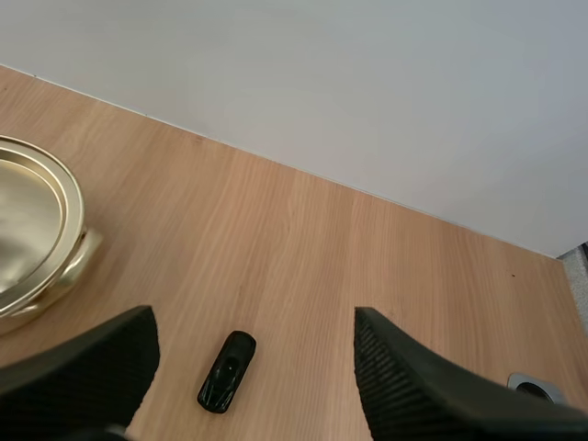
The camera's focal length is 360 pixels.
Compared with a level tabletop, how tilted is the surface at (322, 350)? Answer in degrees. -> 0°.
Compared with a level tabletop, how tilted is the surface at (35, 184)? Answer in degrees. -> 7°.
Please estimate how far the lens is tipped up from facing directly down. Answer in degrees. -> 37°.
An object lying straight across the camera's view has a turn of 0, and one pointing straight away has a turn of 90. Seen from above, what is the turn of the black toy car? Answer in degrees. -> 67°.
